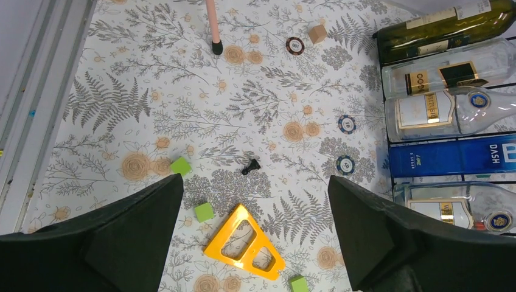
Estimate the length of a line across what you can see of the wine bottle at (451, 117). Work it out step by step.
Real size ~ 8.3 cm
Endpoints: (447, 89), (454, 136)
Size in pixels = sqrt((454 - 447)**2 + (136 - 89)**2) = 48 px
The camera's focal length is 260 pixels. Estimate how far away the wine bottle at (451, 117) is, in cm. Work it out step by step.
Distance from the camera = focal length * real size / size in pixels = 260 * 8.3 / 48 = 45.0 cm
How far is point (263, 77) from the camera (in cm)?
49.9
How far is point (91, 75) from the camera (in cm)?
41.7
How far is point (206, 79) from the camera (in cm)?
46.8
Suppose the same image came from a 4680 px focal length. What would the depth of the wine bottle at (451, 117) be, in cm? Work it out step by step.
Distance from the camera = focal length * real size / size in pixels = 4680 * 8.3 / 48 = 809.2 cm
